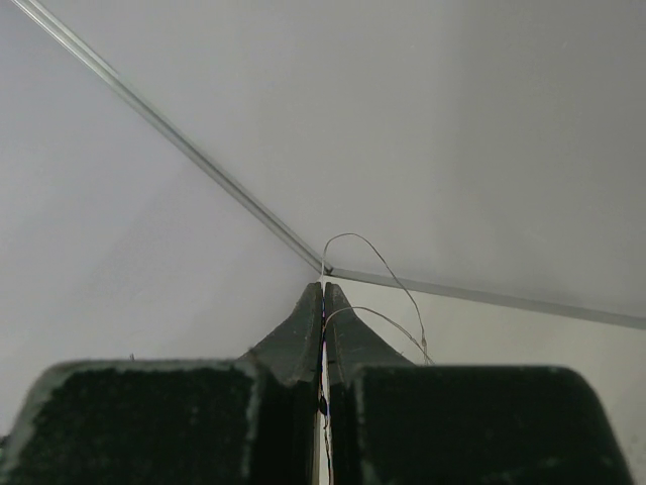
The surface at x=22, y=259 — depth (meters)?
0.783 m
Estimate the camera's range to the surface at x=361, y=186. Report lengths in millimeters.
593 mm
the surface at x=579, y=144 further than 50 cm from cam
no
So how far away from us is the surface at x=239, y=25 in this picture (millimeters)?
446 mm
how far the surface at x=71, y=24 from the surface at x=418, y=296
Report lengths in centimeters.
84.0 cm
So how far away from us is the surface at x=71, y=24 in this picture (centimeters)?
74.8 cm
